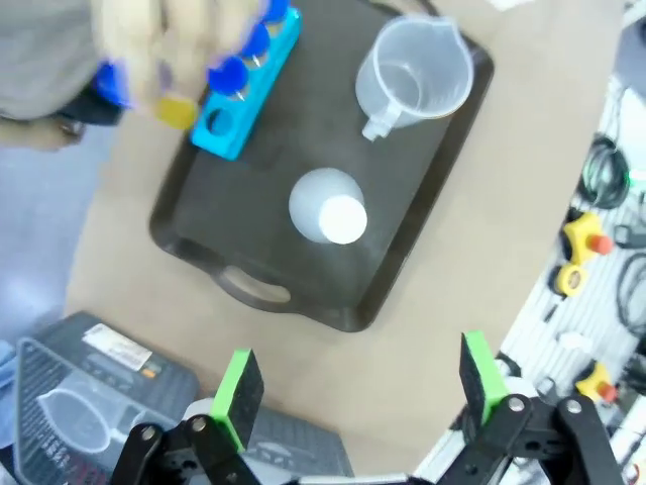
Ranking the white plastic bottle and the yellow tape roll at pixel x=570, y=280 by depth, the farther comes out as the yellow tape roll.
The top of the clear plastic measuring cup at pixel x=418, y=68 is 0.121m above the table.
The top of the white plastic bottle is 0.145m above the table.
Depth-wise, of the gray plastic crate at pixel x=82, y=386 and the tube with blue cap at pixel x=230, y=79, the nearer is the tube with blue cap.
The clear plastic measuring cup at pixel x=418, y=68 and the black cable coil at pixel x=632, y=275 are 0.736m apart.
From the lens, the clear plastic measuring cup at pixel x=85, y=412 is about 0.381m away.
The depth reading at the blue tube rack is 0.347m.
